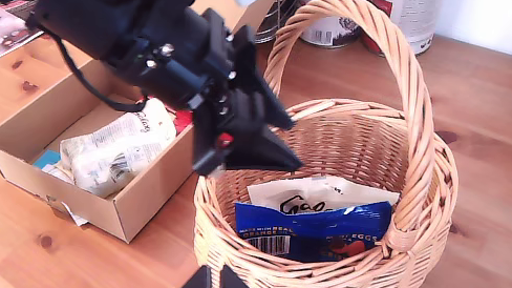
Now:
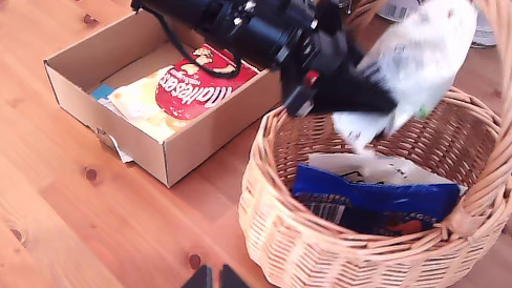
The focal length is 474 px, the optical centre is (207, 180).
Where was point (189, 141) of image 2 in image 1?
[140, 193]
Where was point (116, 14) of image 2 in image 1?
[54, 76]
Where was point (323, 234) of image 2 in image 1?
[270, 269]
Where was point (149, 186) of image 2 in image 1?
[108, 245]
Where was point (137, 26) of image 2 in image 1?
[75, 87]
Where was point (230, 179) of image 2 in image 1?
[186, 222]
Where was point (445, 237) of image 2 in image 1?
[386, 254]
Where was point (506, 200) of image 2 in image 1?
[442, 208]
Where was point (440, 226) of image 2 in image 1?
[380, 244]
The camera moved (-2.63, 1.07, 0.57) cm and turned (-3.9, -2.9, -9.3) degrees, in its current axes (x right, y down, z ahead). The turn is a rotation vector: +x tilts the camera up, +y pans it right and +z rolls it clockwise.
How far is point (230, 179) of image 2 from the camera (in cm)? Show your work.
In image 1: (186, 222)
Lens distortion: small
Corrected for the turn = (186, 222) rotated by (3.9, 2.9, 9.3) degrees = (206, 188)
Shift in x = 206 - 230 = -24 px
Pixels from centre = 206 - 207 = -1 px
Depth = (focal length × move right - pixels from centre × move ahead) / shift = (474 × (-2.63) - (-1) × 0.57) / (-24) = (-1246.62 - (-0.57)) / (-24) = -1246.05 / (-24) = 51.9 cm
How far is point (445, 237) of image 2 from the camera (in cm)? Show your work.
In image 1: (386, 254)
Lens distortion: small
Corrected for the turn = (386, 254) rotated by (3.9, 2.9, 9.3) degrees = (400, 253)
Shift in x = 400 - 445 = -45 px
Pixels from centre = 400 - 207 = 193 px
Depth = (focal length × move right - pixels from centre × move ahead) / shift = (474 × (-2.63) - 193 × 0.57) / (-45) = (-1246.62 - 110.01) / (-45) = -1356.63 / (-45) = 30.1 cm
